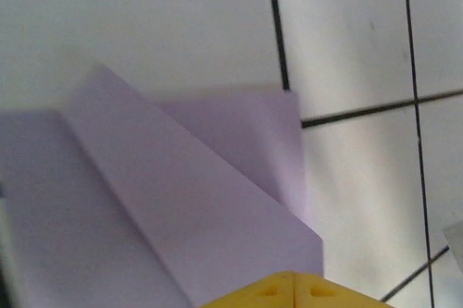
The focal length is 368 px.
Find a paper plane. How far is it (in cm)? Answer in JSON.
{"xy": [175, 213], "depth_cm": 11.5}
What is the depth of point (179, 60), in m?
0.114
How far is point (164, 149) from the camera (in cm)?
11.2
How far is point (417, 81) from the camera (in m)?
0.211
